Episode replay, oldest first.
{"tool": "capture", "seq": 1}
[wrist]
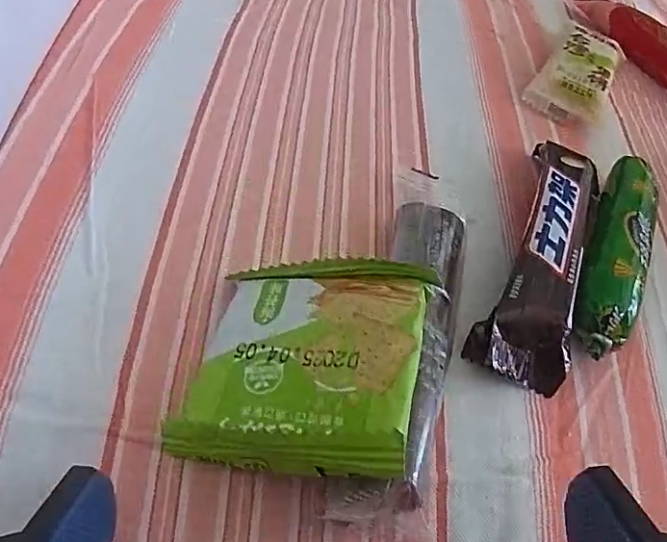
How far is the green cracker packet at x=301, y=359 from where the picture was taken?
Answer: about 13.1 cm
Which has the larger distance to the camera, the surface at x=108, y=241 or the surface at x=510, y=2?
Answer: the surface at x=510, y=2
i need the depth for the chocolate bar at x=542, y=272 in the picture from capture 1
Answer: about 16.5 cm
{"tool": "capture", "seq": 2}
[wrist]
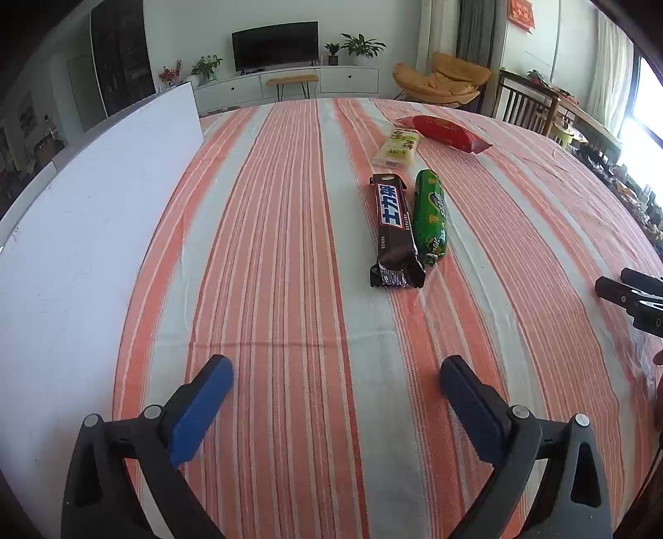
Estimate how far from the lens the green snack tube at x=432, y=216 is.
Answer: about 14.5 cm
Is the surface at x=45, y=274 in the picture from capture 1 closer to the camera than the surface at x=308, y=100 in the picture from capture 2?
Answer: yes
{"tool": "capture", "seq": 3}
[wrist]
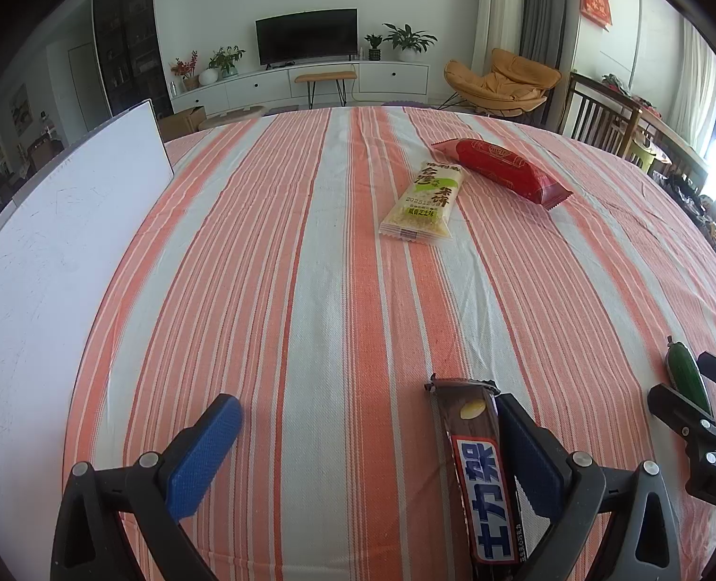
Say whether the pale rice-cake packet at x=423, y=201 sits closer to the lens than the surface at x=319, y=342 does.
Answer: no
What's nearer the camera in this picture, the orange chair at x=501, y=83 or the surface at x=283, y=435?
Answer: the surface at x=283, y=435
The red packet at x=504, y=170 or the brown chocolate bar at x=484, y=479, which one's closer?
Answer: the brown chocolate bar
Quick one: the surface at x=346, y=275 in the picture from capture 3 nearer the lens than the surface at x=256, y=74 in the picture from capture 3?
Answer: yes
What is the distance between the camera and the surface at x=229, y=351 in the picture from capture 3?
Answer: about 12.5 cm
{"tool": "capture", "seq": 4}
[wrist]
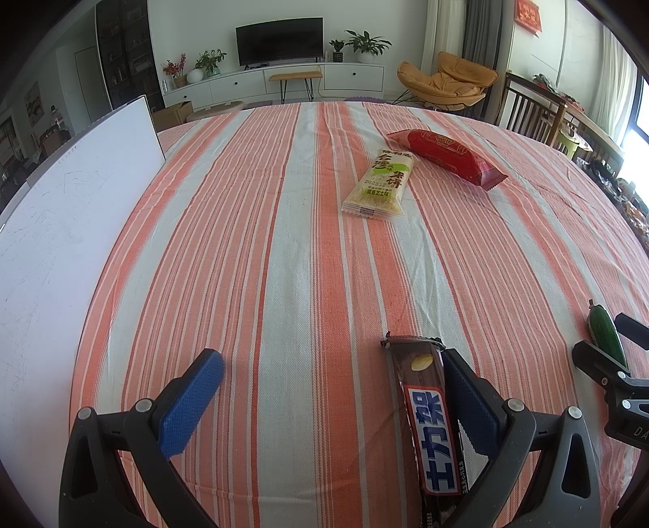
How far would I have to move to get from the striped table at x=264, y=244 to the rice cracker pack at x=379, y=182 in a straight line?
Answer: about 9.3 cm
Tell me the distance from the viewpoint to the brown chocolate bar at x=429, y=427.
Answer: about 7.8 cm
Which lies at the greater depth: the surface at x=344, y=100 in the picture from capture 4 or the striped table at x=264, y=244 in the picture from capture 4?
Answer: the surface at x=344, y=100 in the picture from capture 4
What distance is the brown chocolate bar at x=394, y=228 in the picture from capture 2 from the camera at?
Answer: about 14.2 cm
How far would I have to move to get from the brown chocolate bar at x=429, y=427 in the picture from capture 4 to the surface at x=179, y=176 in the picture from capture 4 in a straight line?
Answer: about 29.2 cm
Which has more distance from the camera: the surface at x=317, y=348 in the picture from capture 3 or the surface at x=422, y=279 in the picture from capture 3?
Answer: the surface at x=422, y=279 in the picture from capture 3
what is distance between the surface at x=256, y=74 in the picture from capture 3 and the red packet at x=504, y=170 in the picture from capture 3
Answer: about 260.0 cm
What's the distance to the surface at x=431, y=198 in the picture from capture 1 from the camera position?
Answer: about 19.7 cm
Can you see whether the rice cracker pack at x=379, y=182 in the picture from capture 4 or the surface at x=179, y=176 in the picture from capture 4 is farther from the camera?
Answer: the surface at x=179, y=176 in the picture from capture 4
